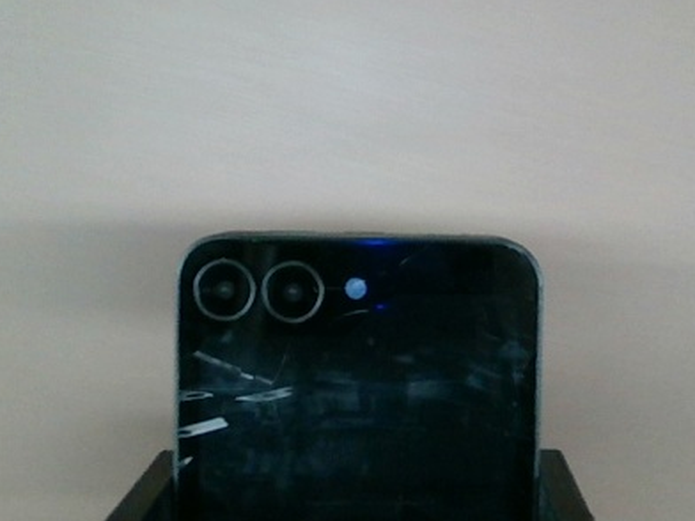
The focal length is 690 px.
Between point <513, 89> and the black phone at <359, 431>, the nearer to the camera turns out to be the black phone at <359, 431>.
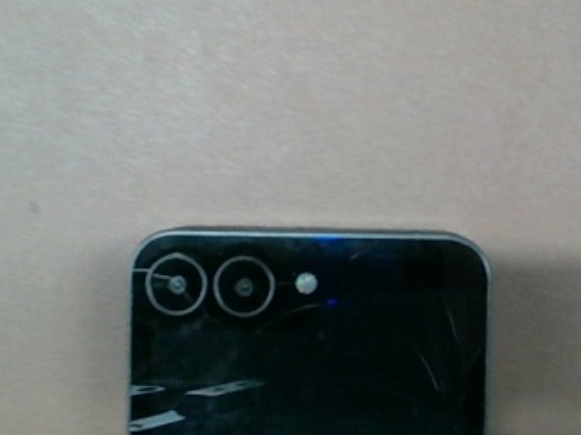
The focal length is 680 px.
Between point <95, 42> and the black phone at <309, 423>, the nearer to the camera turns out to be the black phone at <309, 423>.
